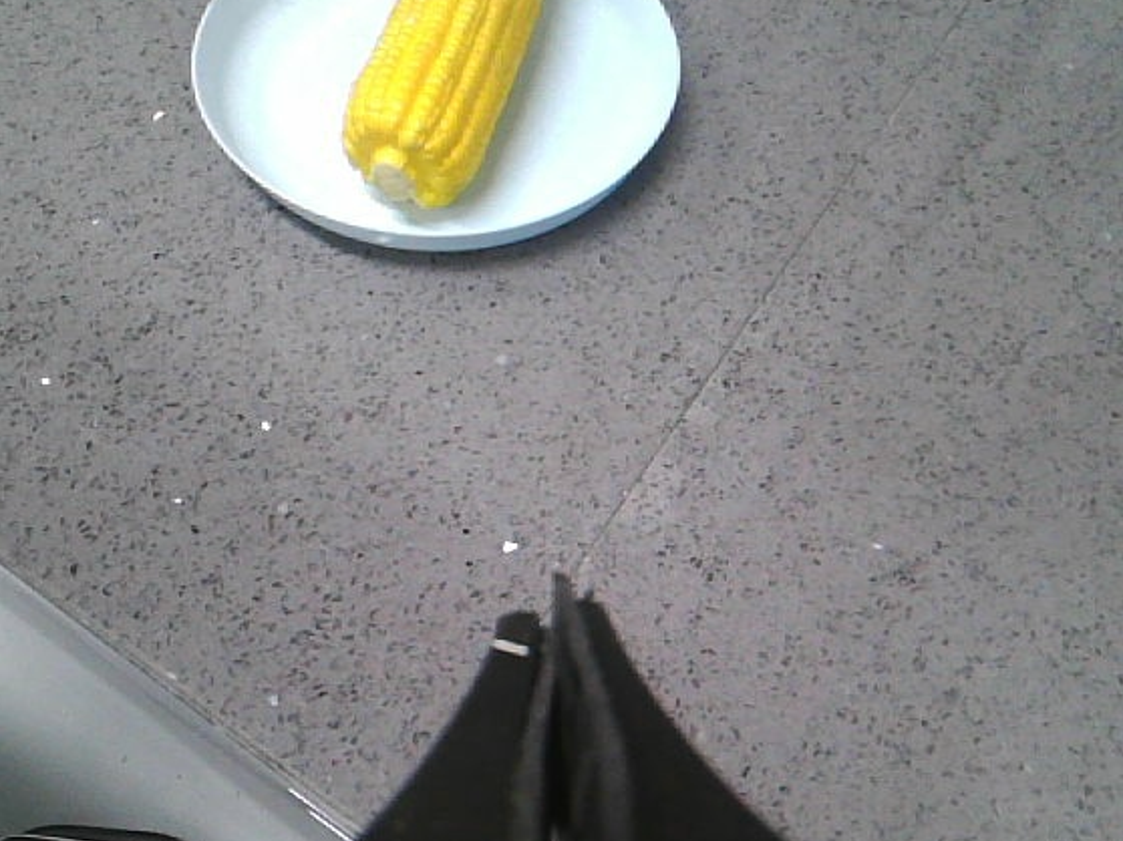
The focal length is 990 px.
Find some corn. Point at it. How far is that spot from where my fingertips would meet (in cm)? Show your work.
Where the fingertips would meet: at (564, 685), depth ≈ 11.7 cm
Corn: at (427, 103), depth ≈ 33.1 cm
Forward = object depth − fingertip depth = 33.1 − 11.7 = 21.4 cm
Right of the fingertips ≈ -4.0 cm
Down from the fingertips ≈ -13.5 cm
Straight-line distance = √(forward² + right² + down²) = √(21.4² + (-4.0)² + (-13.5)²) = 25.6 cm
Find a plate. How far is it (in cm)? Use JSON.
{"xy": [288, 33], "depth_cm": 40.7}
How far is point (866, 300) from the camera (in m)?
0.355
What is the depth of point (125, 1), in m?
0.416
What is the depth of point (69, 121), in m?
0.380
